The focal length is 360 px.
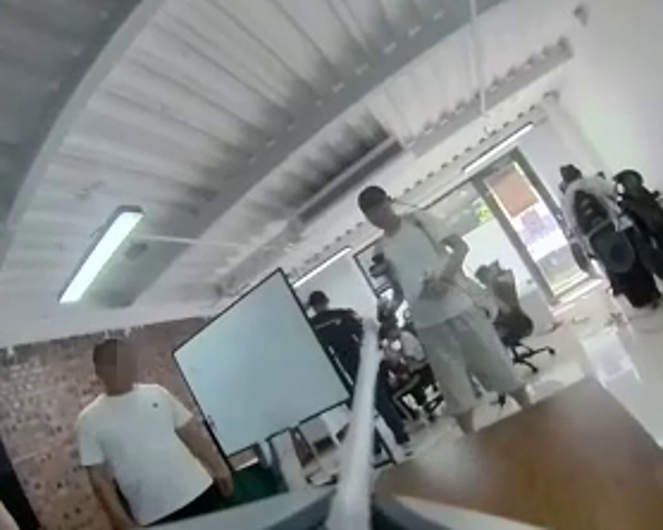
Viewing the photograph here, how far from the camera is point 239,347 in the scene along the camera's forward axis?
2.377m

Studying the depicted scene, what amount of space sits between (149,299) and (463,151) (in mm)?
4695

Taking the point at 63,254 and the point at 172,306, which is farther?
the point at 172,306

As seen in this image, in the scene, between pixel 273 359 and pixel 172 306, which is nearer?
pixel 273 359

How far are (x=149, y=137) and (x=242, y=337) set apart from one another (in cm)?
154.4

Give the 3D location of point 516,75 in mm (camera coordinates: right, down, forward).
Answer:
(2258, -2429, 3976)

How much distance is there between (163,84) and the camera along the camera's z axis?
2.078m

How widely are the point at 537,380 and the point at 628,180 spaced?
1777mm

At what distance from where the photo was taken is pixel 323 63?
260.3 cm

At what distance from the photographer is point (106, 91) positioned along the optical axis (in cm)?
188.2

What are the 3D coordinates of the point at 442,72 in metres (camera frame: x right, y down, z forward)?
(1.090, -1.970, 3.383)

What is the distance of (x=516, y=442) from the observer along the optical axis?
0.611 metres

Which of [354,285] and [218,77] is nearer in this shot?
[218,77]

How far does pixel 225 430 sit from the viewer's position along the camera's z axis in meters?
2.489

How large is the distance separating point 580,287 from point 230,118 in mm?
4740

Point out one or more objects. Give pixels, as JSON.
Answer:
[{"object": "card", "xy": [358, 509]}]

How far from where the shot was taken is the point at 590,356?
249.2 centimetres

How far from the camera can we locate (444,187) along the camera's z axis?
5.091 meters
